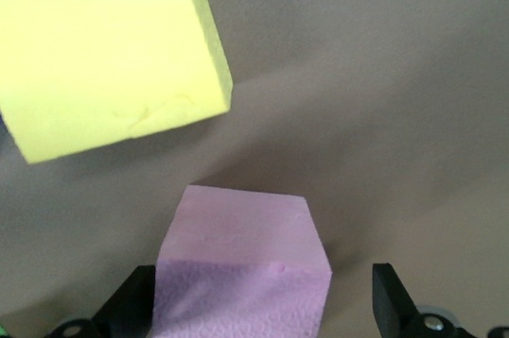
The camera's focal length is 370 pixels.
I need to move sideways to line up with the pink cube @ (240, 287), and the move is 7 mm to the left.
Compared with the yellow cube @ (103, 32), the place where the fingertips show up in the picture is lower.
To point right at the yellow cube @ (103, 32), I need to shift 42 mm to the left and 96 mm up.
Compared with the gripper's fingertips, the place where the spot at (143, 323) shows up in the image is lower.
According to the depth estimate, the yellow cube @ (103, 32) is 101 mm from the camera.
